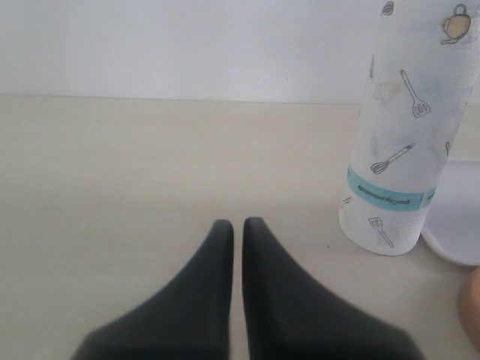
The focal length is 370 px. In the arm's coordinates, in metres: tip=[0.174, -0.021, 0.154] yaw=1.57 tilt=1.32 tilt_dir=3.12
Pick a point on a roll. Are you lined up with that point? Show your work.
Roll: at (397, 150)
Going straight down, the gripper lands: below the picture
Offset right in the picture ≈ 0.138 m
Offset up in the picture ≈ 0.182 m
Picture right, in the arm's axes = (cos(yaw), sin(yaw)) = (cos(1.57), sin(1.57)) = (0.001, 1.000)
Picture up, in the arm's axes = (-sin(yaw), cos(yaw)) = (-1.000, 0.001)
Move = offset right · picture right + offset up · picture up = 0.138 · (0.001, 1.000) + 0.182 · (-1.000, 0.001) = (-0.182, 0.138) m
New position = tip + move = (0.174, -0.021) + (-0.182, 0.138) = (-0.008, 0.117) m
Distance to move = √((-0.182)² + 0.138²) = 0.228 m
Lined up (within 0.02 m)? 0.228 ≥ 0.02, so no
